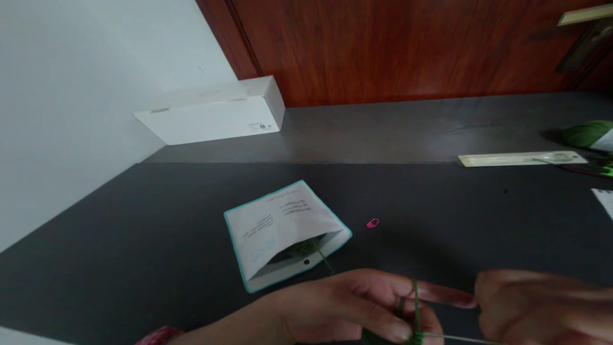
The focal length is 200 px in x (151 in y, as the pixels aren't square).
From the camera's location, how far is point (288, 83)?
0.705 meters

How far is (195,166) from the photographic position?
52.2 cm

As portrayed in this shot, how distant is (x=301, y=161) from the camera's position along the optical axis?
0.459 m

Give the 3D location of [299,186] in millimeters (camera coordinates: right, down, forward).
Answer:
(-11, 35, 357)

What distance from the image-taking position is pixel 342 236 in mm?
242

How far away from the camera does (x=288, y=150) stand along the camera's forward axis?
19.94 inches

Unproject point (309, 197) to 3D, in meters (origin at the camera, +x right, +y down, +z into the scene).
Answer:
(0.005, 0.054, 0.321)

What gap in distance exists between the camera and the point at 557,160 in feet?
0.972

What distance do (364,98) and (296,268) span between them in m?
0.698

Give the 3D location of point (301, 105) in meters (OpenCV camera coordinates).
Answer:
(-0.013, -0.325, 0.761)

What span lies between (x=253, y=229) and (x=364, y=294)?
193 mm

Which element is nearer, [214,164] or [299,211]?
[299,211]

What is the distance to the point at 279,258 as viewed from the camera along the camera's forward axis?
0.763 ft

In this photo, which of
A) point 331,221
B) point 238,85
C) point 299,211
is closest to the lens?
point 331,221

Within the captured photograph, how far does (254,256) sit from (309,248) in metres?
0.071

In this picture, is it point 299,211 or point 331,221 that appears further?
point 299,211

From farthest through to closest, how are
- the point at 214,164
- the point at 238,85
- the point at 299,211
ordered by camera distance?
the point at 238,85, the point at 214,164, the point at 299,211

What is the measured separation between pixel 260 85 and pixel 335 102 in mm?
261

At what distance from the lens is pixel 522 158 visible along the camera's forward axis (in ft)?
1.032

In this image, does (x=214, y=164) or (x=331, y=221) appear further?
(x=214, y=164)

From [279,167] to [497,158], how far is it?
43.4 cm

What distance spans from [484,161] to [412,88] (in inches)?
17.01

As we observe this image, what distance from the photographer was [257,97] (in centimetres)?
52.1
